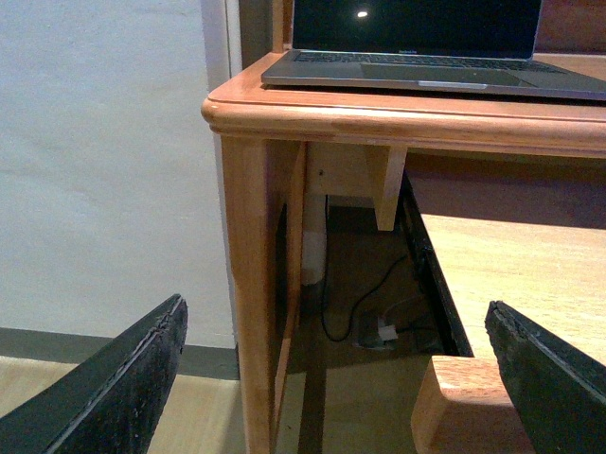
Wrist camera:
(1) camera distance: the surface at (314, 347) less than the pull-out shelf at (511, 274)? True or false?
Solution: False
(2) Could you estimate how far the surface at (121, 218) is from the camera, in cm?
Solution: 67.2 centimetres
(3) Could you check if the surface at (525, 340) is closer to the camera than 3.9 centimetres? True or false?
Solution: False
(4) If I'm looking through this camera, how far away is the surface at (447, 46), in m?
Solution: 0.473 metres
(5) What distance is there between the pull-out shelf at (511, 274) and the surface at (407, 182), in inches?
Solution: 4.4 inches
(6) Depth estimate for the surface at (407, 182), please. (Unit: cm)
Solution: 31.6 centimetres
